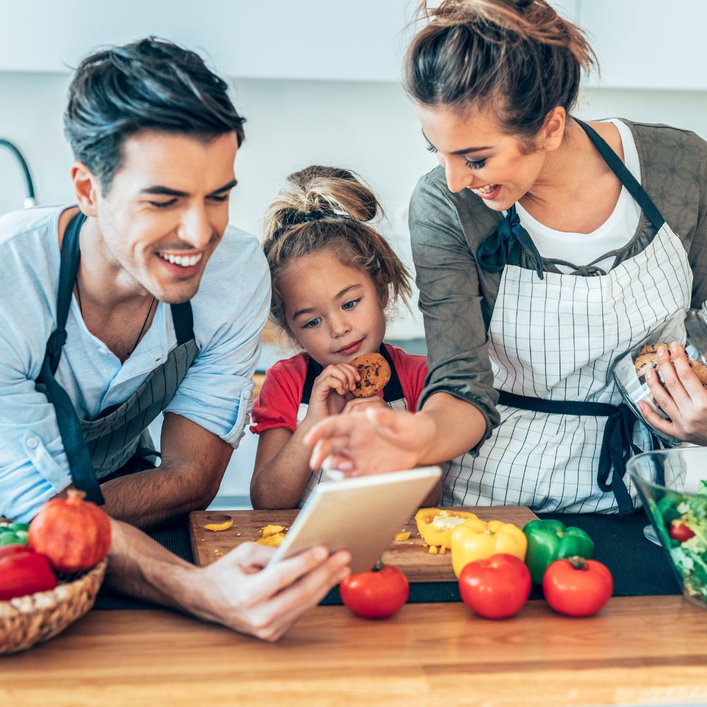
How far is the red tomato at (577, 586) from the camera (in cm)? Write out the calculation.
Edges: (542, 586), (613, 586)
True span: about 9.5 cm
Span in pixels = 613 - 542 = 71 px
Focal length: about 890 px
Distance = focal length * true span / span in pixels = 890 * 9.5 / 71 = 119.1 cm
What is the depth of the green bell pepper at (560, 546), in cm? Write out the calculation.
Edges: (526, 553), (593, 552)
True span: about 10.0 cm
Span in pixels = sqrt((593 - 526)^2 + (553 - 552)^2) = 67 px
Distance = focal length * true span / span in pixels = 890 * 10.0 / 67 = 132.8 cm
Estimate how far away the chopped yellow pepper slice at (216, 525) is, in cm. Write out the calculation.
Edges: (203, 528), (233, 522)
True span: about 5.1 cm
Span in pixels = sqrt((233 - 203)^2 + (528 - 522)^2) = 31 px
Distance = focal length * true span / span in pixels = 890 * 5.1 / 31 = 146.4 cm
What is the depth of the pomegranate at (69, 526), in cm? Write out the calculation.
Edges: (42, 507), (102, 560)
True span: about 9.9 cm
Span in pixels = sqrt((102 - 42)^2 + (560 - 507)^2) = 80 px
Distance = focal length * true span / span in pixels = 890 * 9.9 / 80 = 110.1 cm
